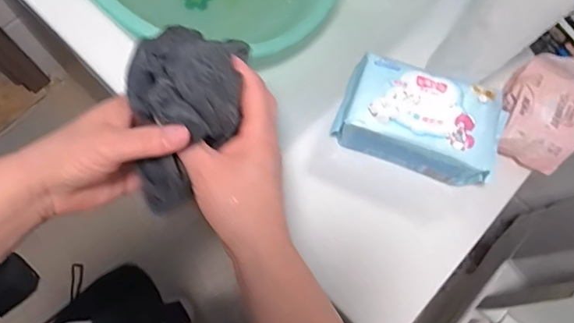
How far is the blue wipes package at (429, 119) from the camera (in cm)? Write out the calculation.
Opposite edges: (344, 94), (498, 148)
Real span ~ 16.1 cm
Span in pixels = sqrt((498 - 344)**2 + (148 - 94)**2) = 163 px
Focal length ~ 460 px
Depth = focal length * real span / span in pixels = 460 * 16.1 / 163 = 45.4 cm
